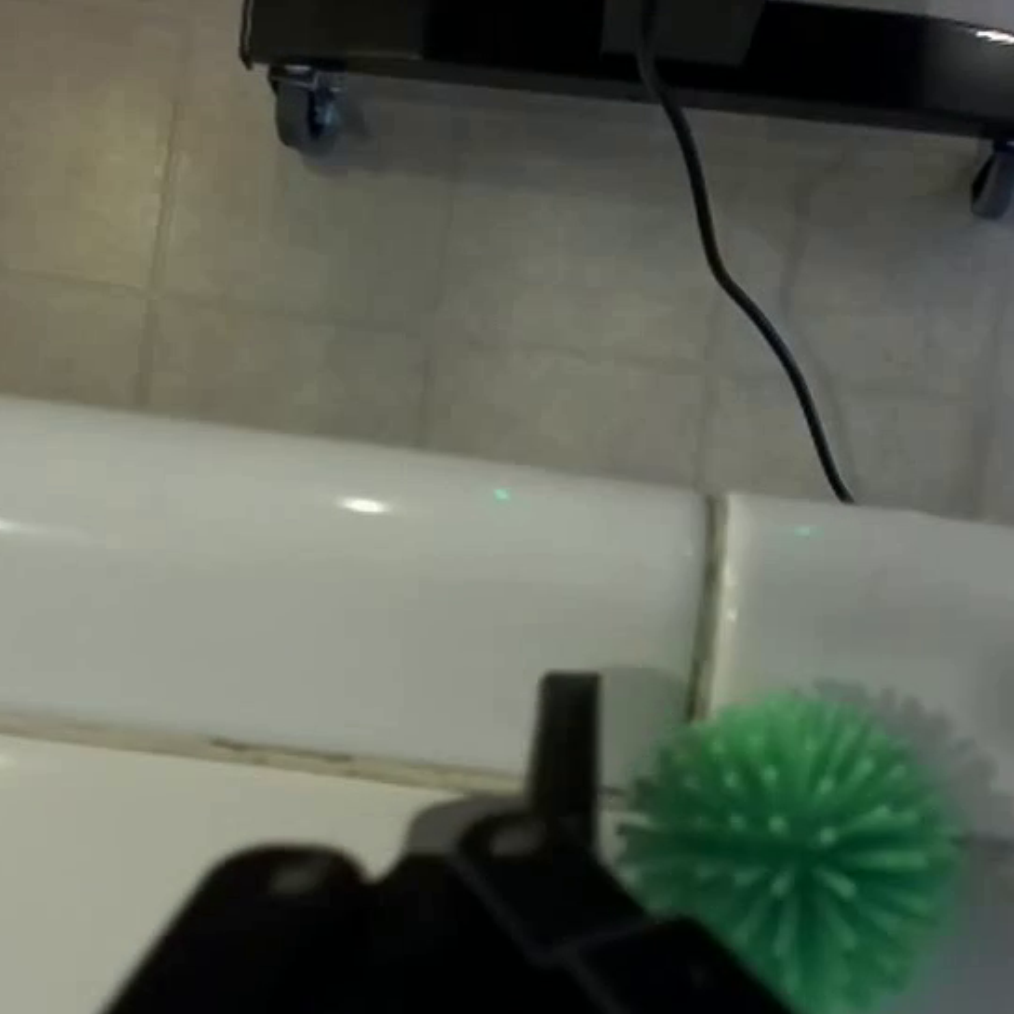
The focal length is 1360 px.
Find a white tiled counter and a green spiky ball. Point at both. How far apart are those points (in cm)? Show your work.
White tiled counter: at (34, 910), depth ~ 17.7 cm
Green spiky ball: at (797, 856), depth ~ 14.9 cm
Gap in the image plane ~ 9.6 cm
Depth gap = 17.7 - 14.9 = 2.8 cm
Distance = sqrt(gap in the image plane**2 + depth gap**2) = sqrt(9.6**2 + 2.8**2) = 10.0 cm
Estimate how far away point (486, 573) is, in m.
0.18
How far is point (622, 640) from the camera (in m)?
0.18
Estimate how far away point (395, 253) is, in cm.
105.7
